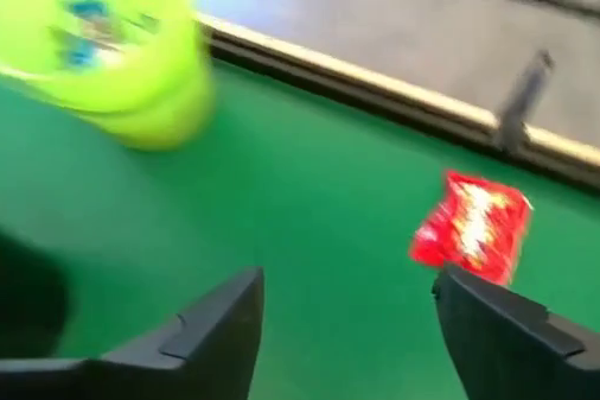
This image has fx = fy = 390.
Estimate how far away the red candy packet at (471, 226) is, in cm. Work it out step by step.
Actual size ≈ 7.0 cm
Opposite edges: (430, 214), (521, 241)
Size in pixels = √((521 - 430)² + (241 - 214)²) = 95 px
Distance from the camera = focal length × actual size / size in pixels = 390 × 7.0 / 95 = 28.7 cm
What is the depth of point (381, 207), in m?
0.313
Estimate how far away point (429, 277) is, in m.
0.290
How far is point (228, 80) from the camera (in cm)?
36.8
